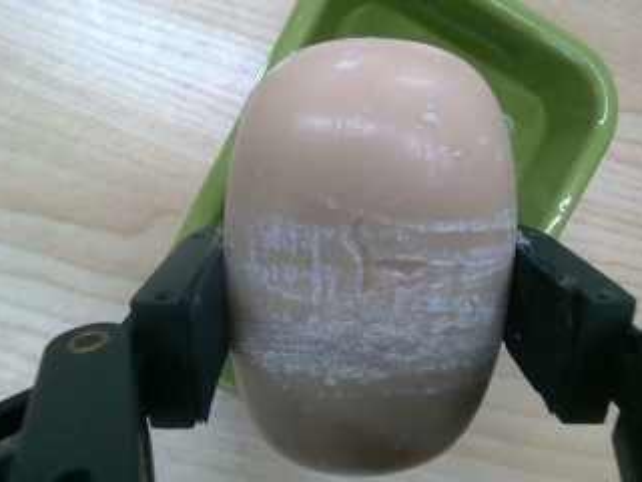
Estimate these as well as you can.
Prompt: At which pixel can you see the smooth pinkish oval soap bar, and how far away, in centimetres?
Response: (x=370, y=250), 7 cm

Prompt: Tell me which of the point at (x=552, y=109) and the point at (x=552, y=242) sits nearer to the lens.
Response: The point at (x=552, y=242) is nearer.

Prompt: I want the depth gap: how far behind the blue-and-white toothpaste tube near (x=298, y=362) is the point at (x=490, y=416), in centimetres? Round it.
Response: I can't spot any blue-and-white toothpaste tube.

